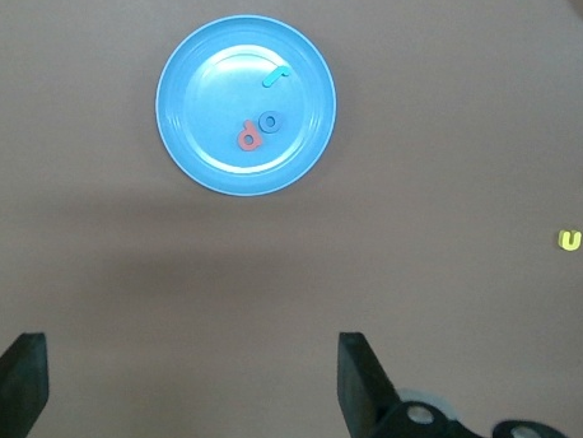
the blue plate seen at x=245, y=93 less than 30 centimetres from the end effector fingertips no
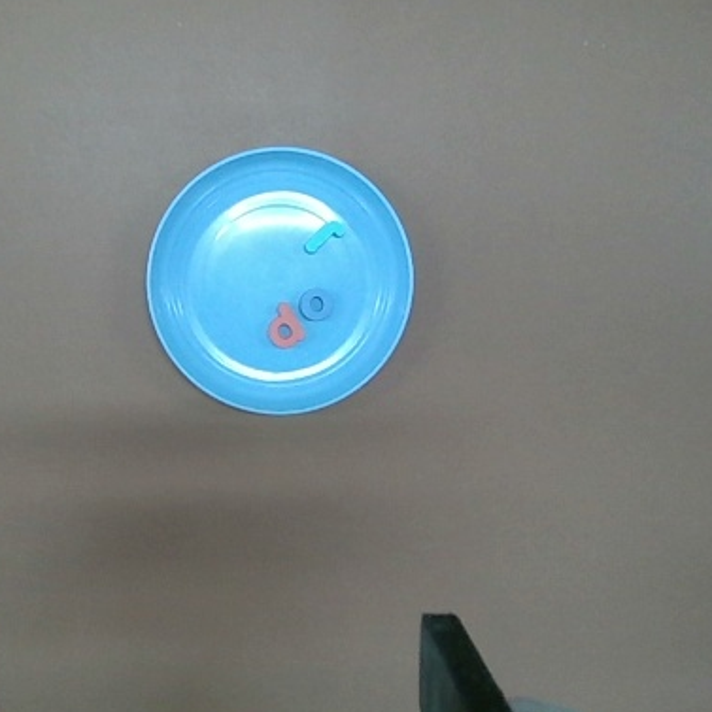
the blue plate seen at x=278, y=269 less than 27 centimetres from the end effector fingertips no
